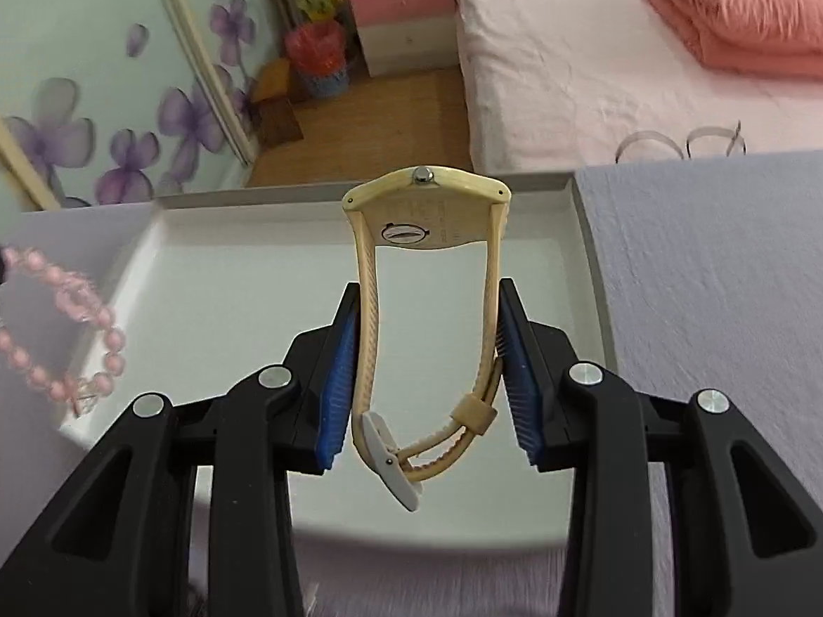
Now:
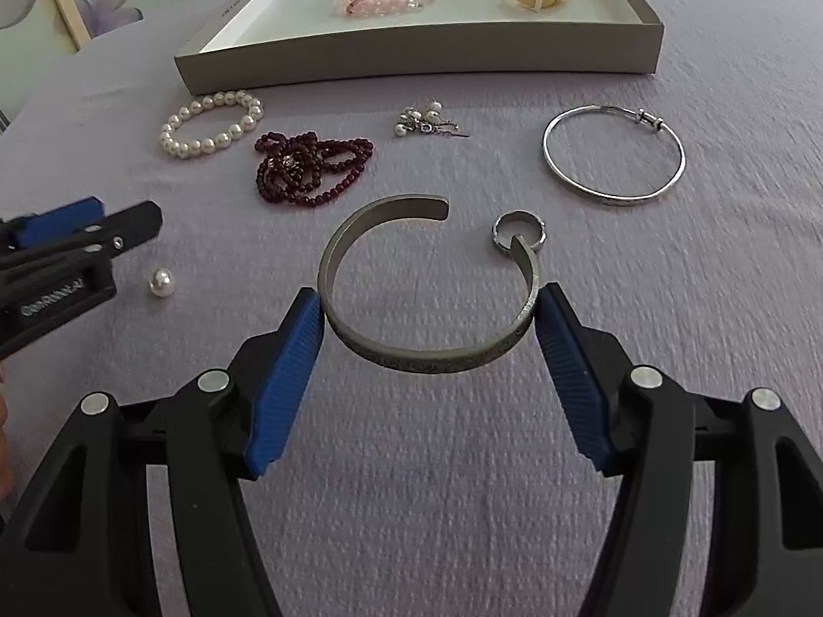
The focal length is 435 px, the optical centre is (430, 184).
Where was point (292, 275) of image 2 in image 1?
out of view
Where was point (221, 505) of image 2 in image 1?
on the gripper
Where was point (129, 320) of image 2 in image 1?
out of view
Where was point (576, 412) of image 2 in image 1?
on the gripper
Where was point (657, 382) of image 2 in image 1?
on the gripper
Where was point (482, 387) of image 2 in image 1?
out of view
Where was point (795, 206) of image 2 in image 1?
out of view
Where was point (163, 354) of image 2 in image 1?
out of view
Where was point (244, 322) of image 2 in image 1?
out of view
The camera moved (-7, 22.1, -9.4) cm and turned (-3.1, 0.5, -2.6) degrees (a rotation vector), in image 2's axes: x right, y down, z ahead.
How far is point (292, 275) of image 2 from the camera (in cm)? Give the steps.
In image 1: out of view, so can't triangulate
Depth by eye ≈ 17.2 cm
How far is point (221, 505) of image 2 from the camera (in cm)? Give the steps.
In image 1: it moves with the camera, so can't triangulate
Depth by eye ≈ 4.4 cm
